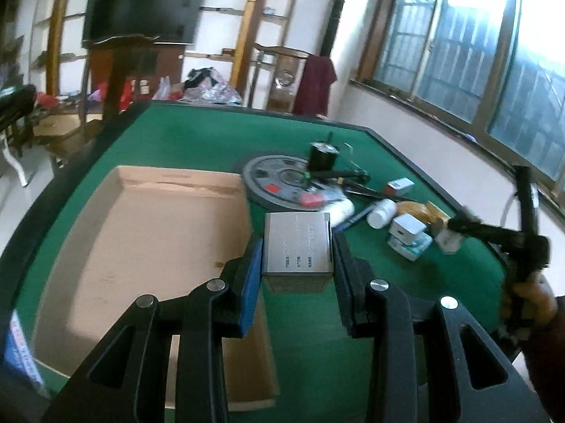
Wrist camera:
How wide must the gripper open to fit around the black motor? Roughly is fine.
roughly 55 millimeters
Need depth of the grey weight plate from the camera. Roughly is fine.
roughly 429 millimeters
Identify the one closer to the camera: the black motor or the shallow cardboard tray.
the shallow cardboard tray
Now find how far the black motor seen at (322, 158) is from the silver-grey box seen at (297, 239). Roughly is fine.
roughly 369 millimeters
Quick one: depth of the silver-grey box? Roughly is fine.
roughly 110 millimeters
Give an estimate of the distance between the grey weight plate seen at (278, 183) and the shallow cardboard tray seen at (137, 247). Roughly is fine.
roughly 263 millimeters
